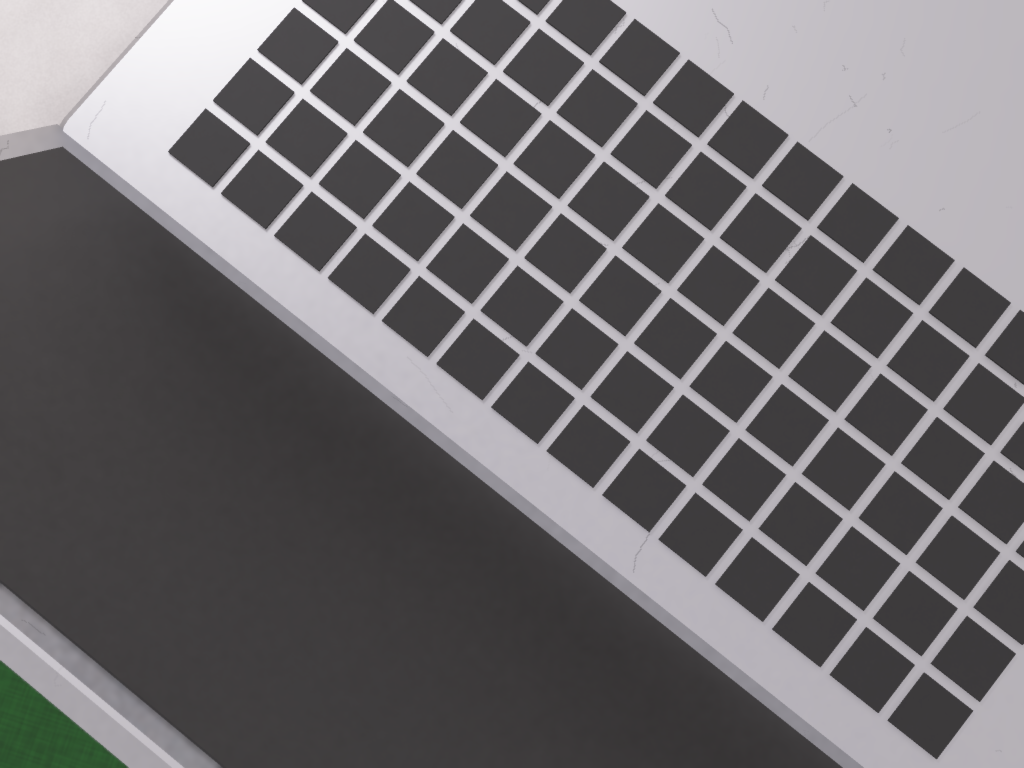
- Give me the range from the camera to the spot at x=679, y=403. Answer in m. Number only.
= 0.59
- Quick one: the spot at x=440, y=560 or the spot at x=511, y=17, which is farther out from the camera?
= spot at x=511, y=17
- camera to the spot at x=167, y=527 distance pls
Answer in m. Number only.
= 0.46
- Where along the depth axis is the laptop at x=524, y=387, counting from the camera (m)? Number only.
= 0.59
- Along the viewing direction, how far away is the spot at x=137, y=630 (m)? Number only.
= 0.43
